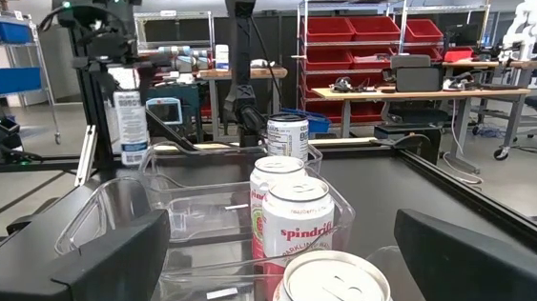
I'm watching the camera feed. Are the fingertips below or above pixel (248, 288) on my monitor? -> Above.
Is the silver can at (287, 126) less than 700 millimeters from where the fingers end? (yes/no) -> Yes.
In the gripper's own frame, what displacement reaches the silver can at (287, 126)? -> 34 millimeters right, 38 millimeters down, 309 millimeters forward.
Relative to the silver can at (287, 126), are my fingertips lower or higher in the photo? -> Lower.
